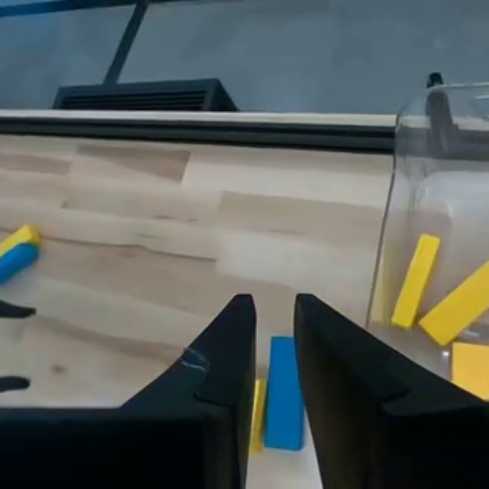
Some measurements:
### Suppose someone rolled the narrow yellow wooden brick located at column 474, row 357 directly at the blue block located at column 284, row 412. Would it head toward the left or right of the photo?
Left

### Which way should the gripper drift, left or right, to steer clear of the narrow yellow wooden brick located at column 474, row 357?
Left

